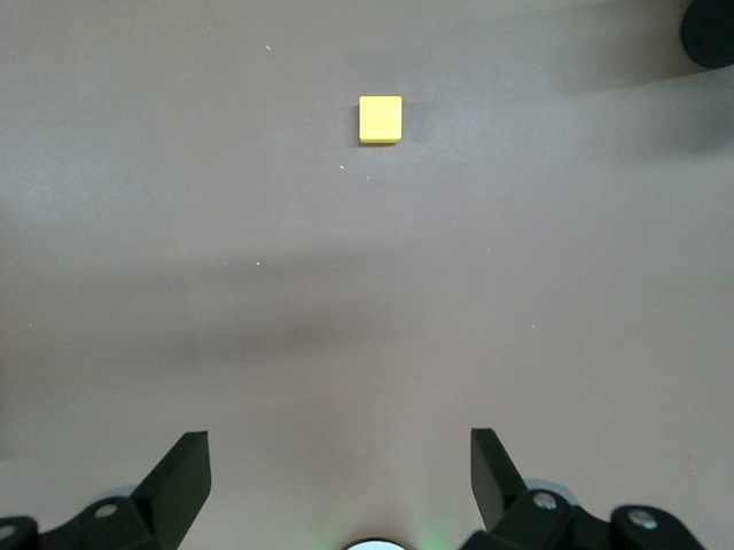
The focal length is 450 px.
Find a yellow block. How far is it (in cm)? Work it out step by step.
Position in the image: (381, 111)
Endpoints: (380, 96), (380, 142)
Apparent size = 142 - 96 = 46 px
Physical size ~ 5.2 cm
Depth = focal length * physical size / apparent size = 450 * 5.2 / 46 = 50.9 cm
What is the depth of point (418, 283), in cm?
60.9
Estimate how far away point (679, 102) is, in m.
0.558
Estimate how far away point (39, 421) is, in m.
0.657
